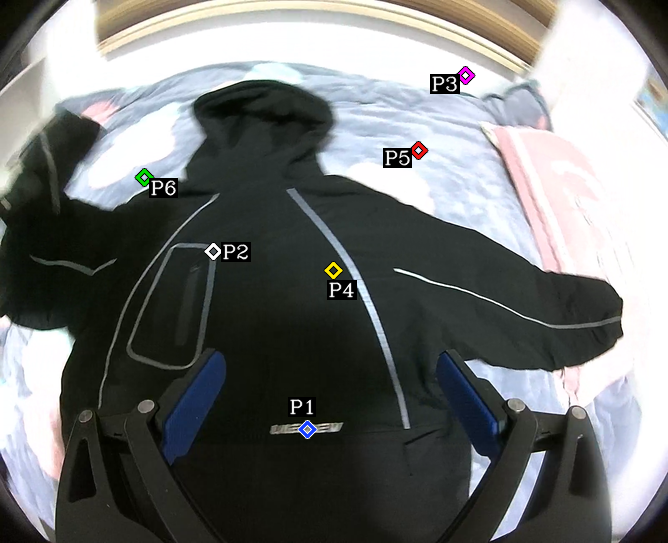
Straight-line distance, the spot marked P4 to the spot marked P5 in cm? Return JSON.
{"value_cm": 36.9}

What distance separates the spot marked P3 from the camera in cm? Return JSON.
{"value_cm": 56.1}

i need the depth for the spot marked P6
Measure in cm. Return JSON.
{"value_cm": 38.4}

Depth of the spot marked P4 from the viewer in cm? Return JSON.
{"value_cm": 34.1}

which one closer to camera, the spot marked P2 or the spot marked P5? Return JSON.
{"value": "spot marked P2"}

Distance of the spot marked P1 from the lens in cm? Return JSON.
{"value_cm": 24.7}

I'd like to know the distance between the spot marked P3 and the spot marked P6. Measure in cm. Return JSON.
{"value_cm": 94.2}

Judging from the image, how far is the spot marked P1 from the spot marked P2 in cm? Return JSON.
{"value_cm": 25.7}

